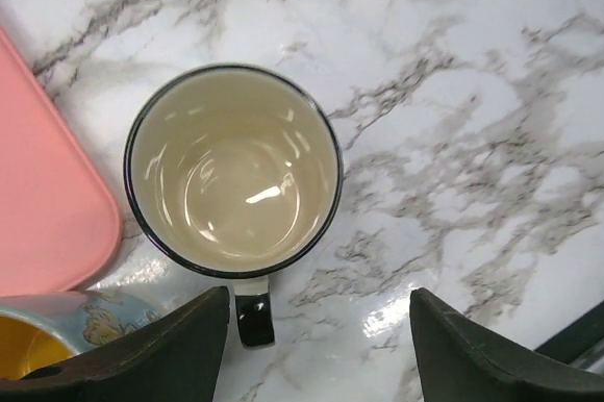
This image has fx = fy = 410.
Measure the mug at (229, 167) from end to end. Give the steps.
Real span: about 8.8 cm
Endpoints: (160, 89), (306, 253)
Apparent span = sqrt((306 - 160)^2 + (253 - 89)^2) = 220 px
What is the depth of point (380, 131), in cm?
27.1
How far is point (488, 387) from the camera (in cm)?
7.5
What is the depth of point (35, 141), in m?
0.229
